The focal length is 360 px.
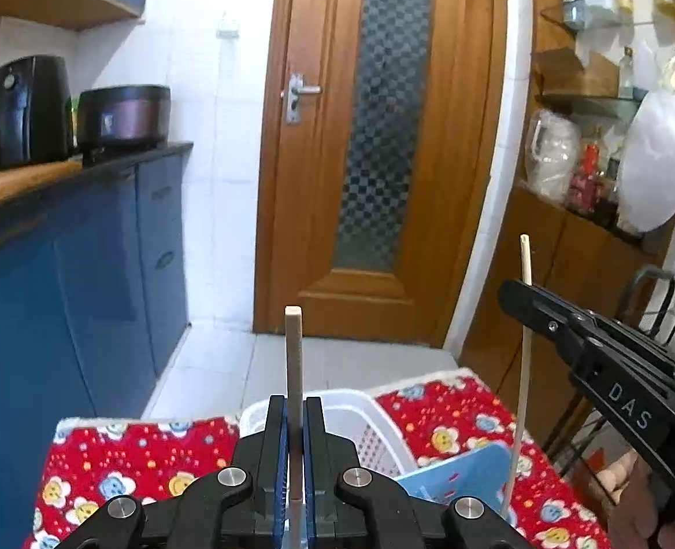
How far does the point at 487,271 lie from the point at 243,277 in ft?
3.285

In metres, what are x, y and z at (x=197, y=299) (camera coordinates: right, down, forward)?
(-0.599, 0.103, 1.451)

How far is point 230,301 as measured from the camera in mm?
1471

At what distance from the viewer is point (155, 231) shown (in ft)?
3.348

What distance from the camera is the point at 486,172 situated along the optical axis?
4.255 feet

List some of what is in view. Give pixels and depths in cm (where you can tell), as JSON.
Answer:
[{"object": "white basket", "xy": [364, 409], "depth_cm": 32.8}, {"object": "chopstick", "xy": [293, 357]}]

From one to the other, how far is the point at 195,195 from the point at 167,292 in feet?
1.265

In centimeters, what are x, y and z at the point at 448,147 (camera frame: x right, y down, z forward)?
(42.6, -48.7, 125.5)

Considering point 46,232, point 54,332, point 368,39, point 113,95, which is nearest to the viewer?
point 46,232

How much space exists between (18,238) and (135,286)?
52.3 centimetres

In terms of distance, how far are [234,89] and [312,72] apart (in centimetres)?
28.1

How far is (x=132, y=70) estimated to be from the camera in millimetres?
1029

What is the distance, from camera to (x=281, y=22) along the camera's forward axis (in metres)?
1.016

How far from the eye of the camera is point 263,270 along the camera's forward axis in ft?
4.563

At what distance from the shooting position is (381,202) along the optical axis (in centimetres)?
133.5

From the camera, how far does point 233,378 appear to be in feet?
4.097

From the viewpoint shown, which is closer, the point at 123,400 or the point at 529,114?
the point at 123,400

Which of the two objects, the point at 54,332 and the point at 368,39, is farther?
the point at 368,39
